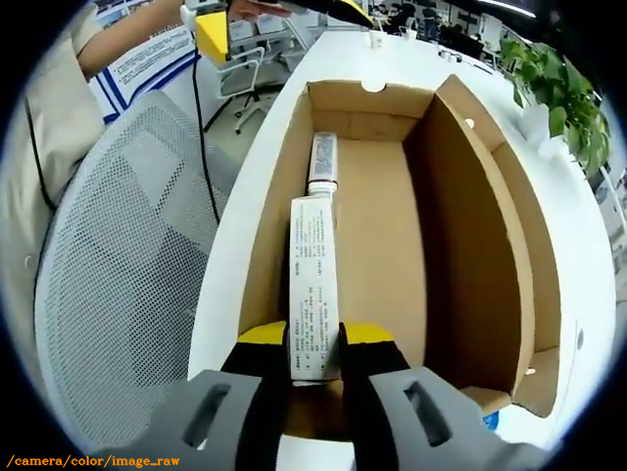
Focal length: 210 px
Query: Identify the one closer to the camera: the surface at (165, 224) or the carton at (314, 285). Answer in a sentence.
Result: Between the surface at (165, 224) and the carton at (314, 285), the one closer to the camera is the carton at (314, 285).
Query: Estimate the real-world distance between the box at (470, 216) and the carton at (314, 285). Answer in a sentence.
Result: The real-world distance between the box at (470, 216) and the carton at (314, 285) is approximately 13.3 cm.
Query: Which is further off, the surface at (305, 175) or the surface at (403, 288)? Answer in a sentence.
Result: Between the surface at (403, 288) and the surface at (305, 175), the one that lies farther from the camera is the surface at (305, 175).
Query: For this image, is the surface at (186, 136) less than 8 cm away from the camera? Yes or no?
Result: no
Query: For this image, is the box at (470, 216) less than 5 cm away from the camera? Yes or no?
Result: no
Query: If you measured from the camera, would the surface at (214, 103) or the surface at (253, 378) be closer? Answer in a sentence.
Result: In the depth comparison of the surface at (214, 103) and the surface at (253, 378), the closer one is the surface at (253, 378).
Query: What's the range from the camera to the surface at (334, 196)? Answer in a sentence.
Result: In camera coordinates, the surface at (334, 196) has a depth of 19.0 cm.
